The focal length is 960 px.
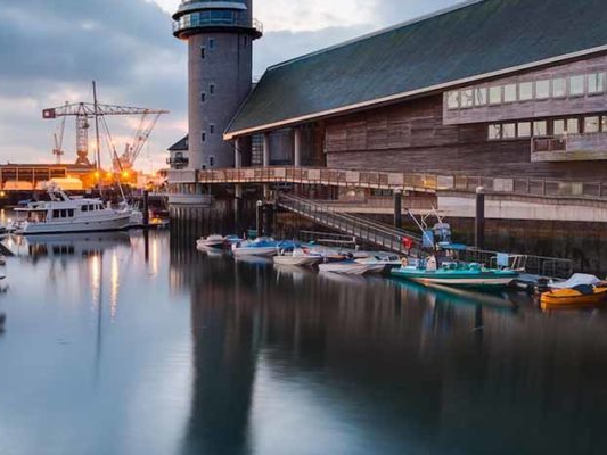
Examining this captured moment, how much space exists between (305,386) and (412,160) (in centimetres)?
3859

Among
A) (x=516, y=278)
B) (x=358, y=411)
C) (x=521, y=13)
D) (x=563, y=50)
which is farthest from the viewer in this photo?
(x=521, y=13)

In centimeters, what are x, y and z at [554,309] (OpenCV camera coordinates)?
(904, 298, 3467)

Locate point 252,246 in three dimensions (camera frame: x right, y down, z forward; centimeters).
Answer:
(-306, 112, 5719)

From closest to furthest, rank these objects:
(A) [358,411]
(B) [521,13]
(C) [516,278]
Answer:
(A) [358,411] → (C) [516,278] → (B) [521,13]

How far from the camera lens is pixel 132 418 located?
20897 millimetres

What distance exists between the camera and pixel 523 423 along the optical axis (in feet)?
66.8

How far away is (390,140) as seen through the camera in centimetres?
6241

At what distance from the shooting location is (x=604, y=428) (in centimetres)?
1984

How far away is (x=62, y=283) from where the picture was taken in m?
45.1

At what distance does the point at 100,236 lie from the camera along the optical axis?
7931 centimetres

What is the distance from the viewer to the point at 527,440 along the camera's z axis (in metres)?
19.2

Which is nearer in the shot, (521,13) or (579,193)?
(579,193)

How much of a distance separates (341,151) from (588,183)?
26.6 m

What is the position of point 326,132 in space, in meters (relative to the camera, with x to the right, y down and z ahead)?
(1.67, -6.98, 70.34)

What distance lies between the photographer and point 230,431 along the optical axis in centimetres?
1972

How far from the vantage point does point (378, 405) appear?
71.3 ft

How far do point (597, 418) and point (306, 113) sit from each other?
48802 millimetres

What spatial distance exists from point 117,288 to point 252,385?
69.0ft

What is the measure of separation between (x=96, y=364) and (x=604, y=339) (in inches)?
593

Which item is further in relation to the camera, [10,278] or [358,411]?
[10,278]

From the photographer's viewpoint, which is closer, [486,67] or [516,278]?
[516,278]

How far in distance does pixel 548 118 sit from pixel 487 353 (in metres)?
25.3
